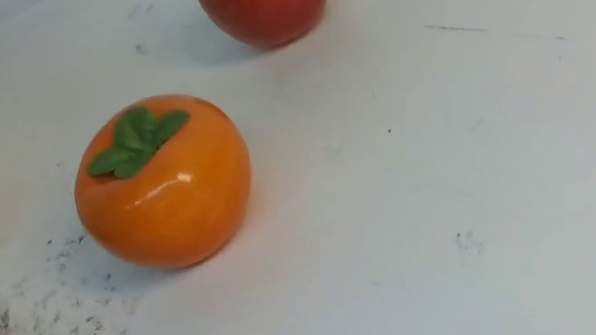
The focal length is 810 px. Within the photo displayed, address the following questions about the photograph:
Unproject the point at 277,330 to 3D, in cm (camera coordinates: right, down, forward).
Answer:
(-0.9, 6.9, 34.1)

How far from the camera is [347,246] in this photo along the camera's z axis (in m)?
0.36

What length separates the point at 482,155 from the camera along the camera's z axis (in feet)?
1.17

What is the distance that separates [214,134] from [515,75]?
0.15 meters

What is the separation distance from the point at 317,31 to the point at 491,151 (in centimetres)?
18.9

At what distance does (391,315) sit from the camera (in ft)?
1.03

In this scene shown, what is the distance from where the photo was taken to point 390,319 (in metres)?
0.32

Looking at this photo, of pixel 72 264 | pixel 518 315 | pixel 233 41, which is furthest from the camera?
pixel 233 41

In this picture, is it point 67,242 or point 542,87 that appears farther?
point 67,242

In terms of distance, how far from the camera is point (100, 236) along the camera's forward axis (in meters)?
0.38

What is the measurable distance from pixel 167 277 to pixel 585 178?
8.13 inches

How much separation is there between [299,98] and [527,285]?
21.0 cm

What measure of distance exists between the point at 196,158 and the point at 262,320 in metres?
0.08

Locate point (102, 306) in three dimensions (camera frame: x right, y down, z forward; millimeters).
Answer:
(-97, 70, 413)

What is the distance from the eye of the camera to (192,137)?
37.4 cm

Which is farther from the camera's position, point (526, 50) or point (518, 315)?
point (526, 50)

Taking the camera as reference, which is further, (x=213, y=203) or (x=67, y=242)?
(x=67, y=242)

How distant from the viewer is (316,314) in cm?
33.6

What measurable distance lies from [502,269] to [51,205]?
0.31 meters

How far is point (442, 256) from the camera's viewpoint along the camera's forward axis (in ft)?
1.06

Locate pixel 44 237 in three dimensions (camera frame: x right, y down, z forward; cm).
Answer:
(-14.8, 4.1, 48.9)

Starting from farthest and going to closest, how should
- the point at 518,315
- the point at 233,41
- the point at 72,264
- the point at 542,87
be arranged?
the point at 233,41, the point at 72,264, the point at 542,87, the point at 518,315

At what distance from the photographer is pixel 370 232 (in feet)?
1.17
